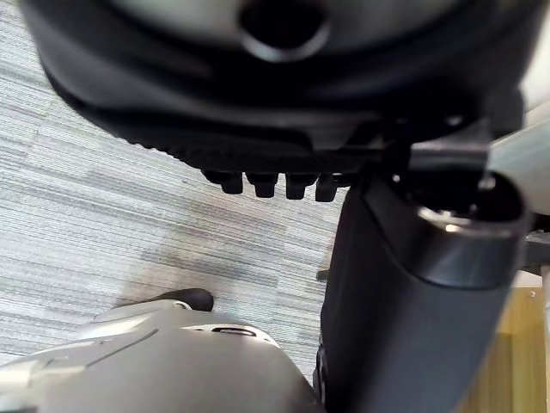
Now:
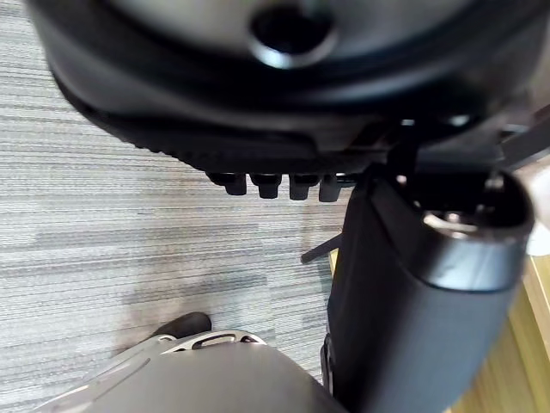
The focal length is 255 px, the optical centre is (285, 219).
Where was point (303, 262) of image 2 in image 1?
[318, 279]
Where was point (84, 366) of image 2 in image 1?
[88, 304]
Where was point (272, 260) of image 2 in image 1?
[289, 266]
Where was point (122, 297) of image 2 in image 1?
[143, 252]
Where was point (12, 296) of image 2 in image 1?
[49, 218]
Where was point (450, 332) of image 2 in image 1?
moved
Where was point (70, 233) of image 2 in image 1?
[118, 179]
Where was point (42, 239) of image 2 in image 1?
[92, 177]
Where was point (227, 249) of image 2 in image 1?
[250, 241]
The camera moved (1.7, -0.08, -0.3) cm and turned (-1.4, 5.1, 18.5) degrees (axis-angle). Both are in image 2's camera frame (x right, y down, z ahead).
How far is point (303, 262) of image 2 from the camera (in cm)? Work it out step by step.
Same point in image 1: (318, 279)
Lens distortion: small
Corrected for the turn = (318, 279) rotated by (1.4, -5.1, -18.5) degrees = (311, 262)
Disparity in x = 311 - 303 = 8 px, too small to triangulate
Depth ≈ 60.4 cm
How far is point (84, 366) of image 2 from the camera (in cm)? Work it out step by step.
Same point in image 1: (88, 304)
Lens distortion: small
Corrected for the turn = (88, 304) rotated by (1.4, -5.1, -18.5) degrees = (92, 368)
Disparity in x = 92 - 84 = 8 px, too small to triangulate
Depth ≈ 43.2 cm
